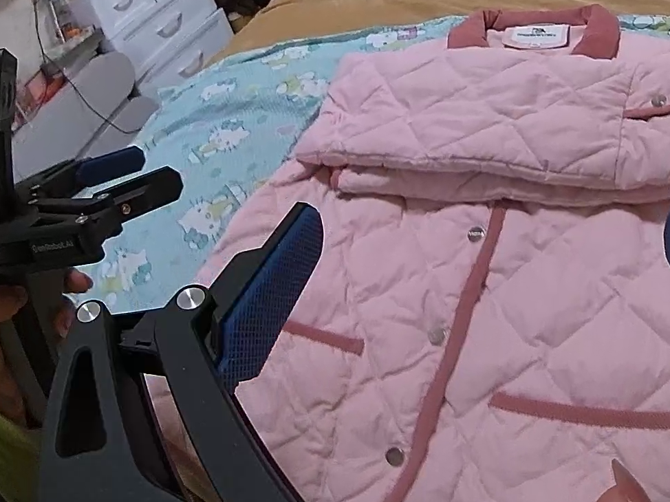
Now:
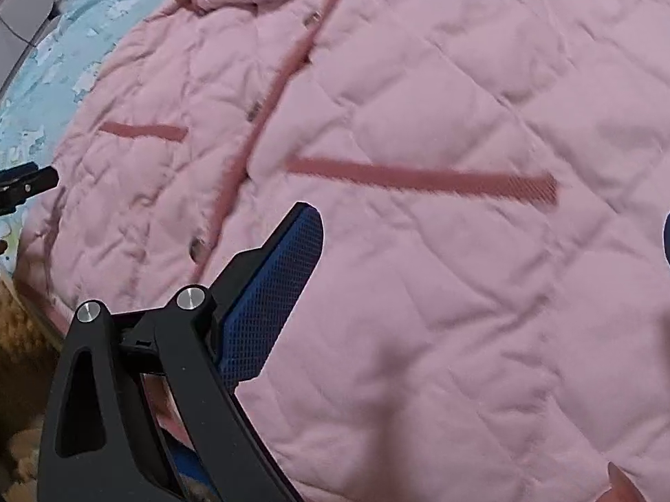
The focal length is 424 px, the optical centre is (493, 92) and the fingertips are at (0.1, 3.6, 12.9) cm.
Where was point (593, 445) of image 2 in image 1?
out of view
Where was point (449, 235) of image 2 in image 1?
[644, 460]
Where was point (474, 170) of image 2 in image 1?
[659, 410]
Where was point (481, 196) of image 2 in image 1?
[665, 429]
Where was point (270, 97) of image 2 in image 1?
[456, 326]
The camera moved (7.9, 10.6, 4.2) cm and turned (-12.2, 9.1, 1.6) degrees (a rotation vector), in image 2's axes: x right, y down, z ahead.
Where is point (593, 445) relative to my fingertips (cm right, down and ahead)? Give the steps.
Same point in image 1: out of view, so can't triangulate
Depth ≈ 10.5 cm
Right of the camera ≈ 3.4 cm
Down from the camera ≈ 12.2 cm
Offset = (right, down, depth) − fingertips = (3.4, 12.2, 10.5) − (0.1, 3.6, 12.9) = (3.3, 8.6, -2.4) cm
Is that point where the fingertips would close? no
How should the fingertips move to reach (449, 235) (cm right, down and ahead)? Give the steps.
Same point in image 1: (644, 460)
Lens distortion: too large to triangulate
Depth ≈ 16.8 cm
Right of the camera ≈ -1.8 cm
Down from the camera ≈ 5.9 cm
Offset = (right, down, depth) − fingertips = (-1.8, 5.9, 16.8) − (0.1, 3.6, 12.9) = (-1.9, 2.3, 3.9) cm
Is that point where the fingertips would close? no
